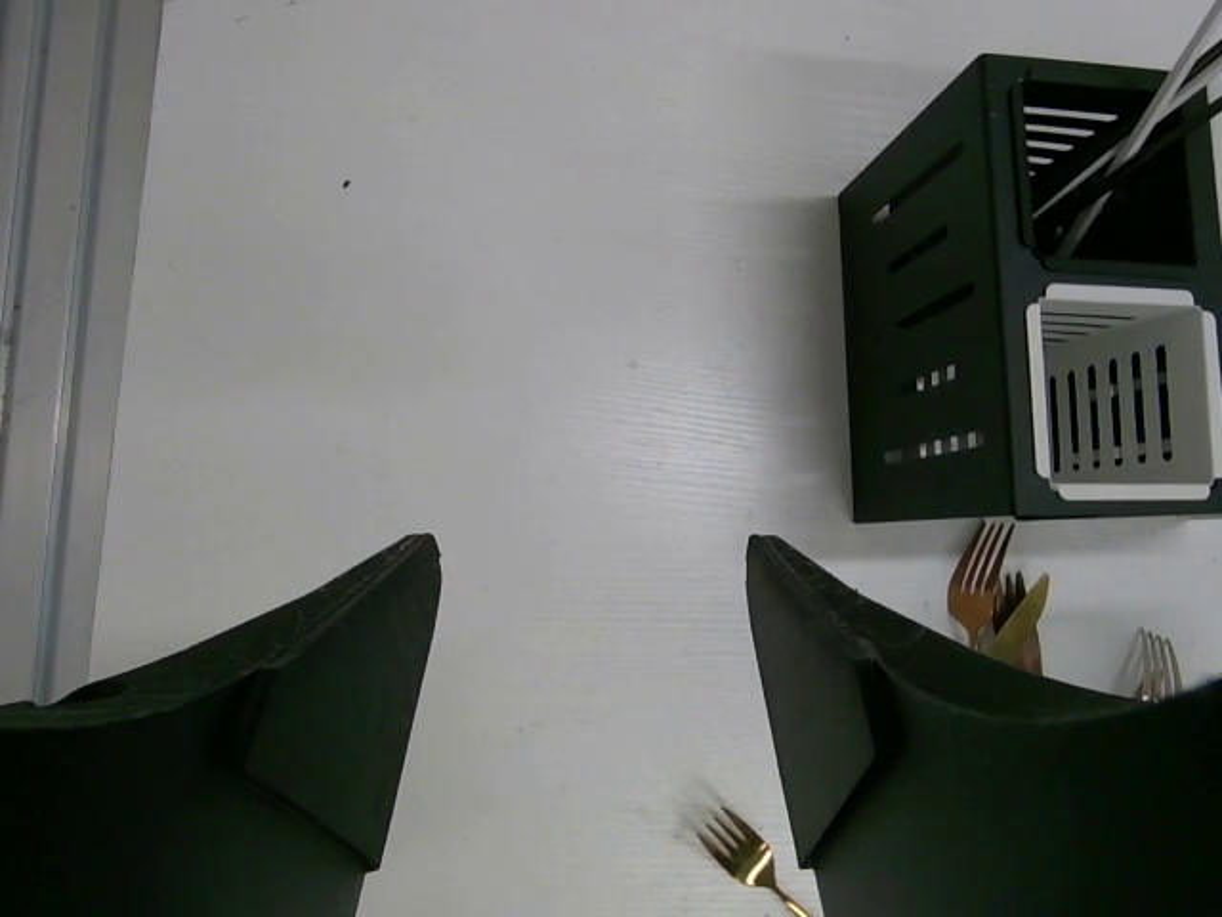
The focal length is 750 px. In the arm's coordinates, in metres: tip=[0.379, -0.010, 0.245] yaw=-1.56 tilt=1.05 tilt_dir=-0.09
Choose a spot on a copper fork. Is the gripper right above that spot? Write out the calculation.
Copper fork: at (974, 583)
Spot straight below the gripper: (527, 569)
Gap right in the picture: about 0.244 m
Gap up in the picture: about -0.008 m
Picture right, in the arm's axes = (cos(yaw), sin(yaw)) = (cos(-1.56), sin(-1.56)) = (0.011, -1.000)
Picture up, in the arm's axes = (-sin(yaw), cos(yaw)) = (1.000, 0.011)
Move = gap right * picture right + gap up * picture up = 0.244 * (0.011, -1.000) + (-0.008) * (1.000, 0.011) = (-0.005, -0.244) m
Goal = tip + move = (0.379, -0.010) + (-0.005, -0.244) = (0.374, -0.254) m
Length of the move = sqrt((-0.005)^2 + (-0.244)^2) = 0.244 m
Lined up (within 0.02 m)? 0.244 >= 0.02, so no
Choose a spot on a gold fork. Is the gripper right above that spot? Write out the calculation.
Gold fork: at (732, 841)
Spot straight below the gripper: (527, 569)
Gap right in the picture: about 0.105 m
Gap up in the picture: about -0.137 m
Picture right, in the arm's axes = (cos(yaw), sin(yaw)) = (cos(-1.56), sin(-1.56)) = (0.011, -1.000)
Picture up, in the arm's axes = (-sin(yaw), cos(yaw)) = (1.000, 0.011)
Move = gap right * picture right + gap up * picture up = 0.105 * (0.011, -1.000) + (-0.137) * (1.000, 0.011) = (-0.136, -0.107) m
Goal = tip + move = (0.379, -0.010) + (-0.136, -0.107) = (0.243, -0.117) m
Length of the move = sqrt((-0.136)^2 + (-0.107)^2) = 0.173 m
Lined up (within 0.02 m)? 0.173 >= 0.02, so no
